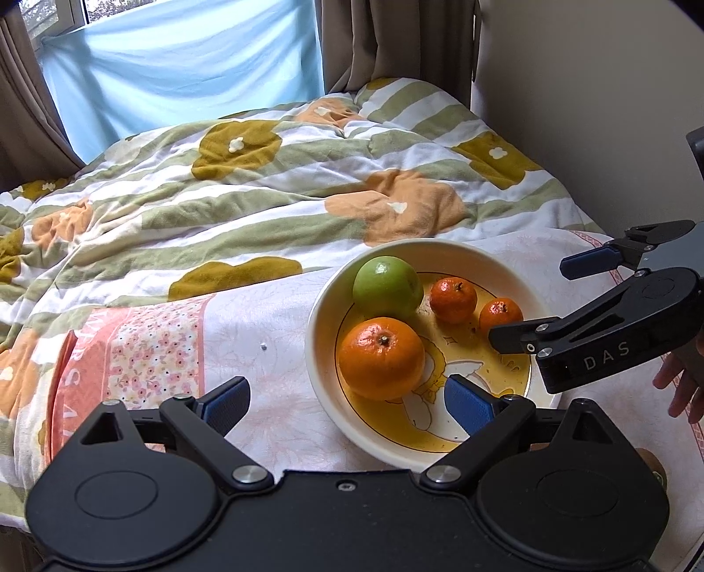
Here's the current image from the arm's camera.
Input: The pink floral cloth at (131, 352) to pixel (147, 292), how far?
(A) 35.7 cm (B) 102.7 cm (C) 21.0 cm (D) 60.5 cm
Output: (A) 35.7 cm
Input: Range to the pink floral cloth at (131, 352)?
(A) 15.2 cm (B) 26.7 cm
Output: (B) 26.7 cm
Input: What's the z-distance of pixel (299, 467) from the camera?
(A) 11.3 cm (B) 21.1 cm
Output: (B) 21.1 cm
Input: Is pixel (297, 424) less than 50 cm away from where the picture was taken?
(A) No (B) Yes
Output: (B) Yes
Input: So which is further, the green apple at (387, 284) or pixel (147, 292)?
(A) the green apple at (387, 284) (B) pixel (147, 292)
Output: (B) pixel (147, 292)
